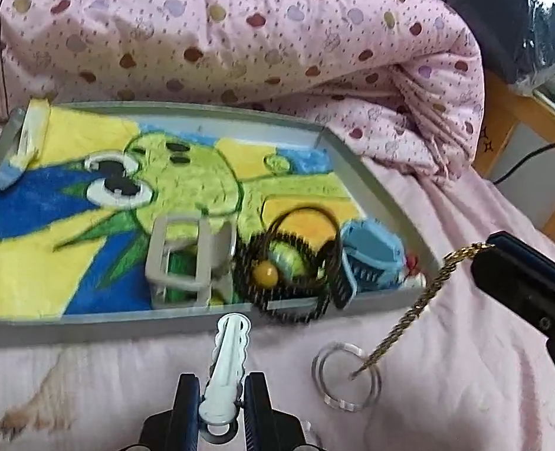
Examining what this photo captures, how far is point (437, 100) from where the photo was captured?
447 mm

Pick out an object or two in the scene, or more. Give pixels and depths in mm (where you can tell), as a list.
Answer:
- grey tray (109, 320): 155 mm
- yellow bead (263, 273): 228 mm
- gold chain (410, 313)
- clear bangle (345, 376)
- grey clip (191, 264)
- white plastic hair clip (227, 366): 119 mm

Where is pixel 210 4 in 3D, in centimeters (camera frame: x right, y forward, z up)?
(-5.4, 30.5, 22.1)

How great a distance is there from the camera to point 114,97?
0.339 m

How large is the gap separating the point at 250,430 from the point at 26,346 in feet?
0.457

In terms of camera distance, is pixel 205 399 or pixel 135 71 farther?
pixel 135 71

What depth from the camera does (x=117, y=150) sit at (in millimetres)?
315

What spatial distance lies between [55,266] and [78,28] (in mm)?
217

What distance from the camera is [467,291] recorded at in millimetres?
316

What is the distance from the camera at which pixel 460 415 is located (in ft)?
0.683

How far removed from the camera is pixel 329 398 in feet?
0.634

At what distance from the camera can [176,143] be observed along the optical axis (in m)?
0.352

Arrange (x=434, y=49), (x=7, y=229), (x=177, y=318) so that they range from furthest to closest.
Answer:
(x=434, y=49) > (x=7, y=229) > (x=177, y=318)

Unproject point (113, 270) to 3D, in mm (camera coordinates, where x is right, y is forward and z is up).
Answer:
(-103, 211, -27)

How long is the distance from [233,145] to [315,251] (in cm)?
16.0

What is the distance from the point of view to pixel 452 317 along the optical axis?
0.286 metres

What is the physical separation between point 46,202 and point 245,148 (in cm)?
21.5

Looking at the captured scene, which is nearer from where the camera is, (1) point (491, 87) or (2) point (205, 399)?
(2) point (205, 399)
